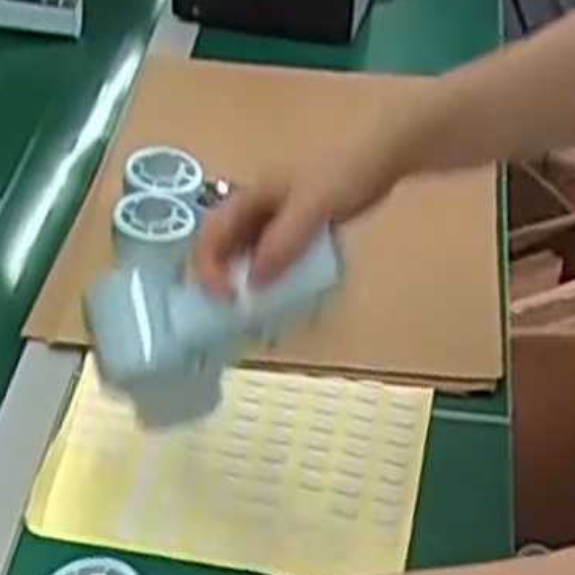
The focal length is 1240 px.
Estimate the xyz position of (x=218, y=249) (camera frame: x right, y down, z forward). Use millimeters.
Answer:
(-37, -20, 682)

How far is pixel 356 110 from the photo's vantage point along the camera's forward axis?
45.39 inches

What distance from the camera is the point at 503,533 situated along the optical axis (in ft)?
2.798

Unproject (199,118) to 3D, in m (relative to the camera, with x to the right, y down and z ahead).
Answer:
(-0.081, -0.154, 1.164)

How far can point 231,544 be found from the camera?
721 mm

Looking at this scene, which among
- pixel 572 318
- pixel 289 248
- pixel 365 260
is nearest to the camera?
pixel 289 248

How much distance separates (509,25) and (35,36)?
1.630 feet

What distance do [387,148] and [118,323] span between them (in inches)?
22.96

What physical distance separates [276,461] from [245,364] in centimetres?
8.6

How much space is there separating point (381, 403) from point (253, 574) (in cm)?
17.0

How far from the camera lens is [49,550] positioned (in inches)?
28.29

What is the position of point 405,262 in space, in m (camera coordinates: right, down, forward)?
(0.072, -0.015, 0.766)

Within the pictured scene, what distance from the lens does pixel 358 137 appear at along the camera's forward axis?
117.8cm

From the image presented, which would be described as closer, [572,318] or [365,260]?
[365,260]

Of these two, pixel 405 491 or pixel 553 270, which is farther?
pixel 553 270

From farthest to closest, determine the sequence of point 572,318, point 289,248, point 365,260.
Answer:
point 572,318 > point 365,260 > point 289,248

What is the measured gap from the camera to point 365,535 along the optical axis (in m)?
0.747

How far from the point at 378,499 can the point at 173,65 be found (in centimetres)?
51.3

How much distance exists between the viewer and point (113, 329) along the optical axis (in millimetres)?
678

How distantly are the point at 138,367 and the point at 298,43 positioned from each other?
0.567 meters

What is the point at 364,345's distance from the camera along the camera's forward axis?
2.680ft

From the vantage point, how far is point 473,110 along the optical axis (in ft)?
3.494

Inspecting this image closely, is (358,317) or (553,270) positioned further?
(553,270)
